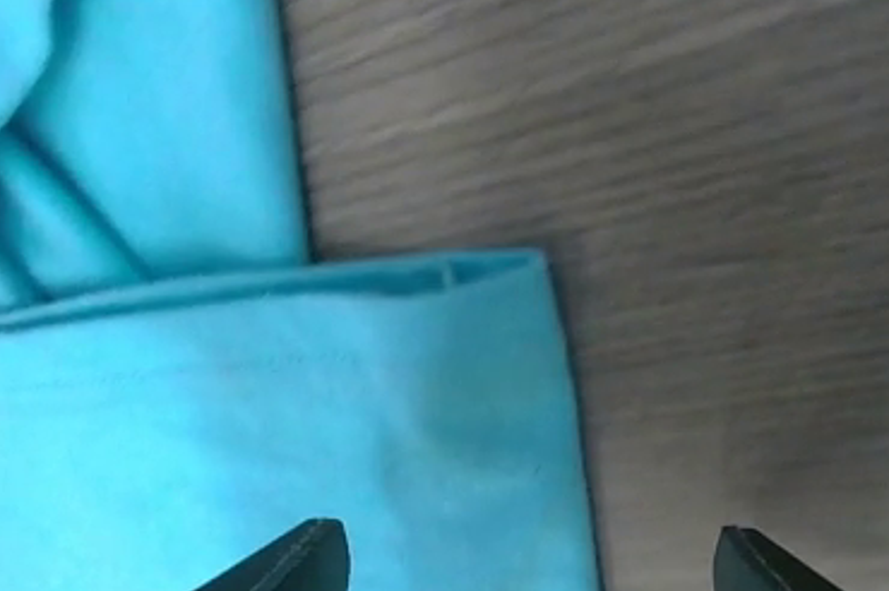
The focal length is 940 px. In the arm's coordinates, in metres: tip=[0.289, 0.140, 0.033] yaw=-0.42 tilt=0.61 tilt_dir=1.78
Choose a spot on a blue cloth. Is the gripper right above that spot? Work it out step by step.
Blue cloth: pixel (66, 368)
Spot straight below the gripper: (561, 508)
Error right in the image ≈ -0.095 m
Error up in the image ≈ 0.017 m
Image right, in the arm's axes = (cos(yaw), sin(yaw)) = (cos(-0.42), sin(-0.42)) = (0.913, -0.408)
Image up, in the arm's axes = (-sin(yaw), cos(yaw)) = (0.408, 0.913)
Move = error right * image right + error up * image up = -0.095 * (0.913, -0.408) + 0.017 * (0.408, 0.913) = (-0.080, 0.054) m
Goal = tip + move = (0.289, 0.140) + (-0.080, 0.054) = (0.209, 0.194) m
Length of the move = sqrt((-0.080)^2 + 0.054^2) = 0.097 m
Lined up (within 0.02 m)? 0.097 >= 0.02, so no
